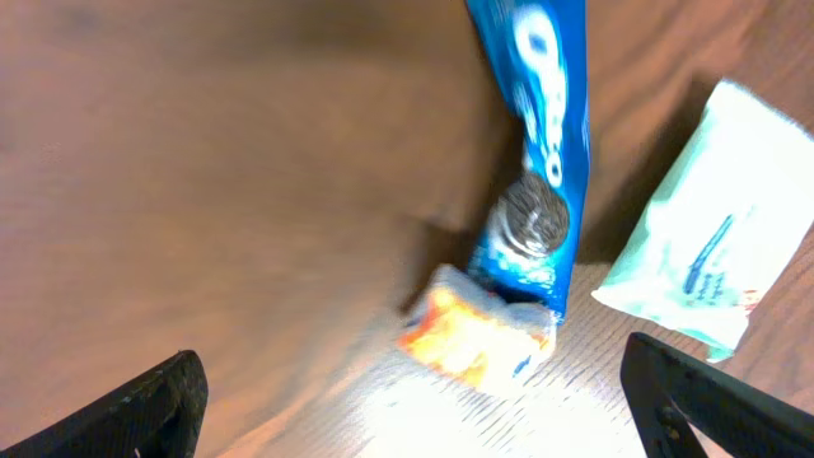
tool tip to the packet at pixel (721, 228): 0.21 meters
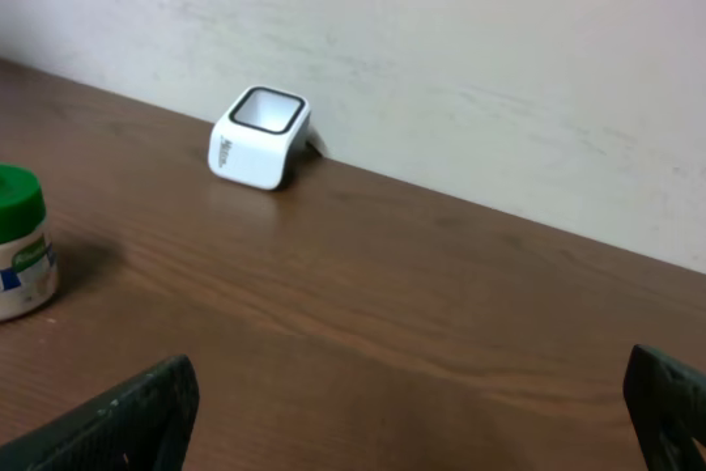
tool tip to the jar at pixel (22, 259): 0.28 meters
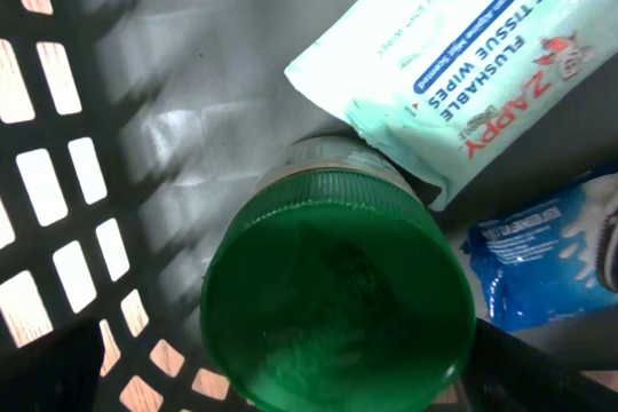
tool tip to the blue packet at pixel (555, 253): 0.11 meters
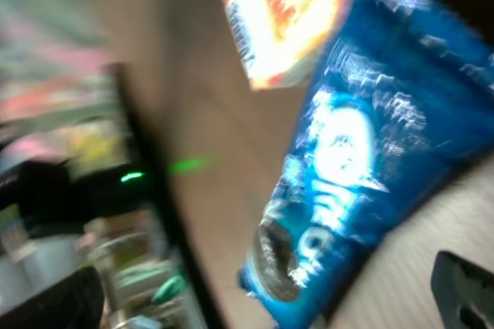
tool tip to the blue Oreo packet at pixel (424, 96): 0.07 meters
